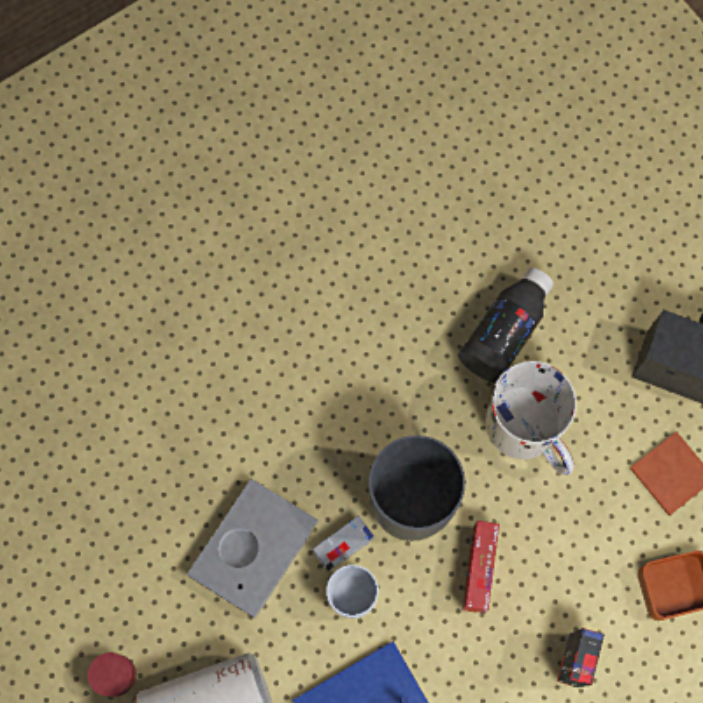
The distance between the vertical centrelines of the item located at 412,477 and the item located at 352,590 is 10.6 centimeters.
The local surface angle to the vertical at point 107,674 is 90 degrees.
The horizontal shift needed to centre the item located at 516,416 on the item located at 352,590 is 23.5 centimeters.
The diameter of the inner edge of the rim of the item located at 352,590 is 4.4 centimeters.
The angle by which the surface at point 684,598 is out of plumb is 90 degrees.
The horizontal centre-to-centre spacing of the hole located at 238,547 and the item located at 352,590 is 11.4 centimeters.
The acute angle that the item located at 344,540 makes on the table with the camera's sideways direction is 36 degrees.
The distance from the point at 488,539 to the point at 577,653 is 13.3 centimeters.
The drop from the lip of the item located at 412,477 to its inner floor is 9.2 centimeters.
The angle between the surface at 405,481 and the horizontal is 0 degrees.
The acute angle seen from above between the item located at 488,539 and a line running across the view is 81 degrees.
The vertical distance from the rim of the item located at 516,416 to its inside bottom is 7.5 centimeters.
